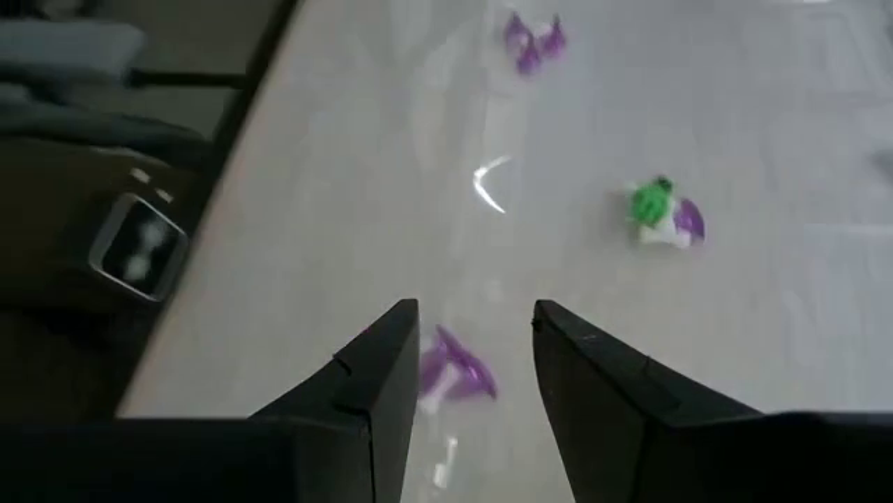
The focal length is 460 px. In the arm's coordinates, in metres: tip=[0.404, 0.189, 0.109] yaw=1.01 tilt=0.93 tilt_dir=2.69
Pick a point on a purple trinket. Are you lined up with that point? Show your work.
Purple trinket: at (454, 372)
Where the gripper would land if lowered vertically: (502, 420)
Offset right in the picture ≈ -0.021 m
Offset up in the picture ≈ 0.021 m
Picture right, in the arm's axes = (cos(yaw), sin(yaw)) = (cos(1.01), sin(1.01)) = (0.532, 0.847)
Picture up, in the arm's axes = (-sin(yaw), cos(yaw)) = (-0.847, 0.532)
Move = offset right × picture right + offset up × picture up = -0.021 × (0.532, 0.847) + 0.021 × (-0.847, 0.532) = (-0.029, -0.007) m
Target = tip + move = (0.404, 0.189) + (-0.029, -0.007) = (0.375, 0.182) m
Length of the move = √((-0.029)² + (-0.007)²) = 0.030 m
Lined up (within 0.02 m)? 0.030 ≥ 0.02, so no
